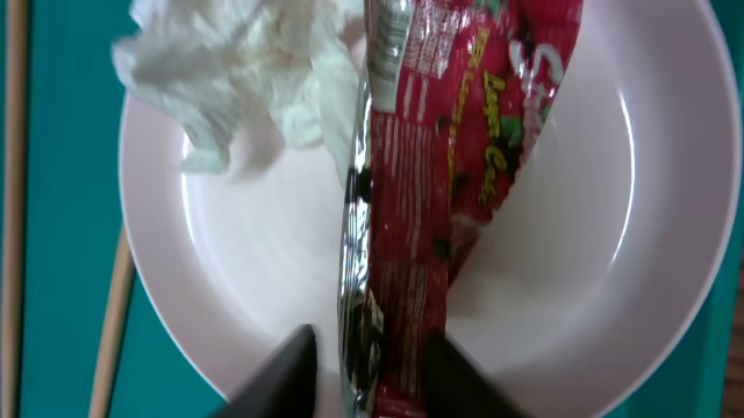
1. Up or down in the image: which way must the round white plate at pixel (579, 290) move to reach the teal tray at pixel (161, 388)?
Down
2. Hey, can you tell me whether the thin wooden chopstick at pixel (120, 290) is closer to the camera or farther from it than the round white plate at pixel (579, 290)?
Farther
3. With the gripper camera fixed, should the teal tray at pixel (161, 388) be shifted right or left to centre it horizontally?
Right
4. The round white plate at pixel (579, 290) stays put; if you carried the thin wooden chopstick at pixel (120, 290) there, would you move it right or left across the image?
Right
5. To land on the thin wooden chopstick at pixel (120, 290), should the teal tray at pixel (161, 388) move up or down on screen?
Up
